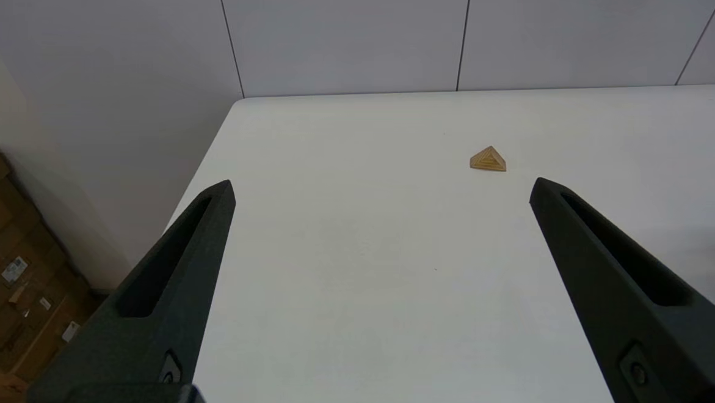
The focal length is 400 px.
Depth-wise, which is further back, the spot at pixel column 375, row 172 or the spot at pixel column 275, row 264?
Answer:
the spot at pixel column 375, row 172
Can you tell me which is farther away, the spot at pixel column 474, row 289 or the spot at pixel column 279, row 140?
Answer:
the spot at pixel column 279, row 140
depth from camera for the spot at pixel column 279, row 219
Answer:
47 centimeters
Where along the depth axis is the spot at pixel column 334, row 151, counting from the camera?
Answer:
58 centimeters
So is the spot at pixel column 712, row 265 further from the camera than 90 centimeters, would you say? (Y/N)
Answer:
N
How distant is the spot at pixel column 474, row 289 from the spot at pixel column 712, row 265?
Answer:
26 centimeters
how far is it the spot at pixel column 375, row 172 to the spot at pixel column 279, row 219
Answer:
15 centimeters
